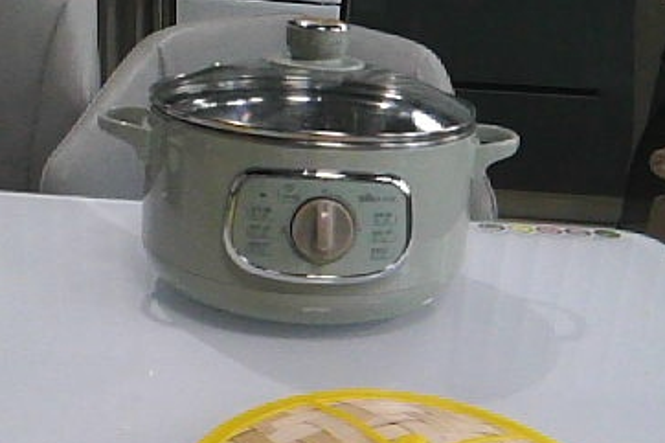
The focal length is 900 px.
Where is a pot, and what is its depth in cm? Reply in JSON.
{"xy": [315, 179], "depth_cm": 56.3}
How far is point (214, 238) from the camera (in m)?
0.593
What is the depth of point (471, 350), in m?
0.626
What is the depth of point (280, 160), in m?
0.564
